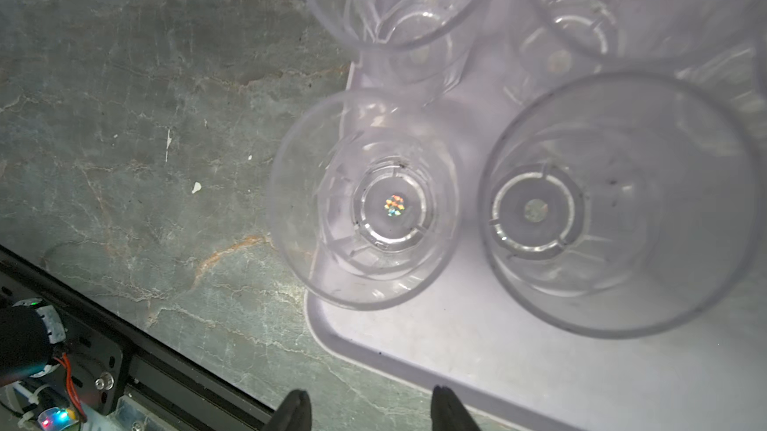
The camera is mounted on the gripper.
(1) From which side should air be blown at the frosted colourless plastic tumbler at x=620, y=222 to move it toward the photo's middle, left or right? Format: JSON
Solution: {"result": "right"}
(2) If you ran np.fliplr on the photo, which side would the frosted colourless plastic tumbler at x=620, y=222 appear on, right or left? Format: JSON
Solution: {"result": "left"}
